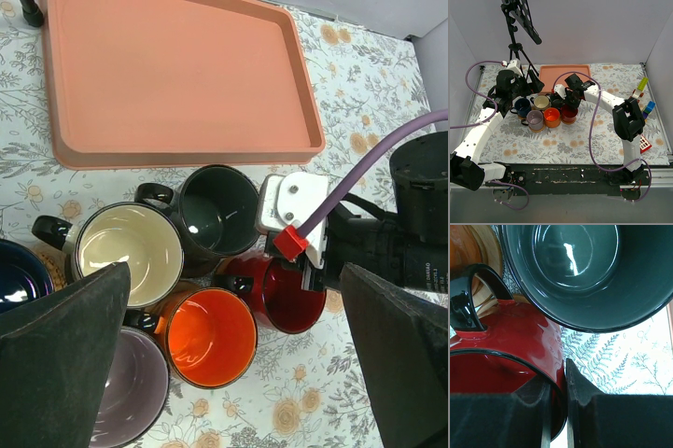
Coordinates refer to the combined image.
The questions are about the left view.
1. In this picture, how far from the camera is pixel column 248, row 259?
A) 15.1 inches B) 43.4 inches C) 21.5 inches D) 30.5 inches
A)
2. In terms of distance from the camera, does pixel column 440, row 215 exceed pixel column 130, row 36?
A) No B) Yes
A)
3. Tell me the distance from the viewpoint to pixel column 178, row 59.
A) 18.1 inches B) 39.1 inches
A)
4. What distance separates pixel column 98, row 51 from the camera?
A) 5.4 inches B) 16.3 inches C) 11.3 inches D) 7.8 inches
B)
5. How far does the camera sit from pixel column 34, row 160?
A) 6.0 inches B) 9.4 inches C) 14.7 inches
C)
